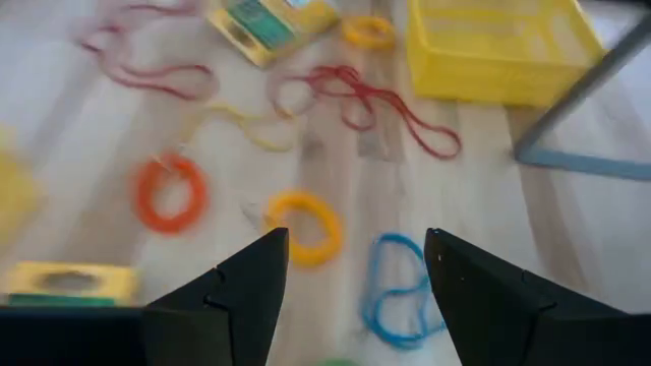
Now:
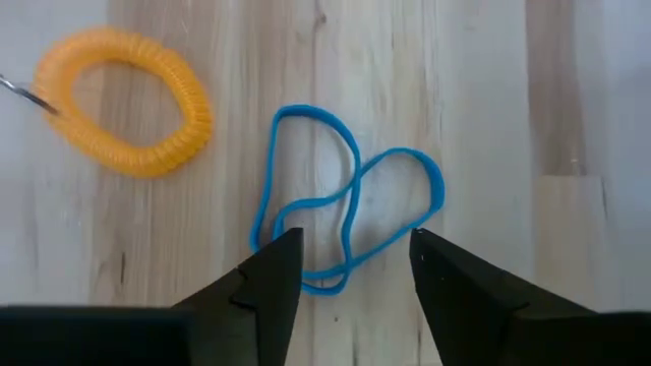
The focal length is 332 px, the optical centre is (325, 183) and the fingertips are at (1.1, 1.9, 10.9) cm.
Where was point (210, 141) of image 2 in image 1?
[341, 250]
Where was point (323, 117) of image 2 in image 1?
[404, 242]
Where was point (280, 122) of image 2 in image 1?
[380, 243]
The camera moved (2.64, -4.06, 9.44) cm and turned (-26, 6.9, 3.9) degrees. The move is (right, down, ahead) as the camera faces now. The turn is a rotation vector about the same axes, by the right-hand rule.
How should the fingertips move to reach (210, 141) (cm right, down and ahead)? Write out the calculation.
Match in image 1: (341, 250)
Lens distortion: small
Corrected for the turn = (341, 250) rotated by (26, -6.9, -3.9) degrees = (300, 97)
Shift in x = 300 − 210 = 90 px
Pixels from centre = 300 − 325 = -25 px
Depth = (focal length × move right − pixels from centre × move ahead) / shift = (332 × 2.64 − (-25) × 9.44) / 90 = (876.48 − (-236)) / 90 = 1112.48 / 90 = 12.4 cm
Right of the camera = (x − centre x) × depth / focal length = (210 − 325) × 12.4 / 332 = -4.3 cm
Down from the camera = (y − centre y) × depth / focal length = (141 − 183) × 12.4 / 332 = -1.6 cm
From the fingertips = (right, down, depth) − fingertips = (-4.3, -1.6, 12.4) − (1.1, 1.9, 10.9) = (-5.4, -3.5, 1.5) cm
Would closing now pinch that exact spot? no
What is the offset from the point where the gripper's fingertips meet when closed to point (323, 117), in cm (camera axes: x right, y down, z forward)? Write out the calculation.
Match in image 1: (404, 242)
Lens distortion: small
Corrected for the turn = (404, 242) rotated by (26, -6.9, -3.9) degrees = (362, 84)
Shift in x = 362 − 323 = 39 px
Pixels from centre = 362 − 325 = 37 px
Depth = (focal length × move right − pixels from centre × move ahead) / shift = (332 × 2.64 − 37 × 9.44) / 39 = (876.48 − 349.28) / 39 = 527.2 / 39 = 13.5 cm
Right of the camera = (x − centre x) × depth / focal length = (323 − 325) × 13.5 / 332 = -0.1 cm
Down from the camera = (y − centre y) × depth / focal length = (117 − 183) × 13.5 / 332 = -2.7 cm
From the fingertips = (right, down, depth) − fingertips = (-0.1, -2.7, 13.5) − (1.1, 1.9, 10.9) = (-1.2, -4.6, 2.6) cm
Would closing now pinch that exact spot? no
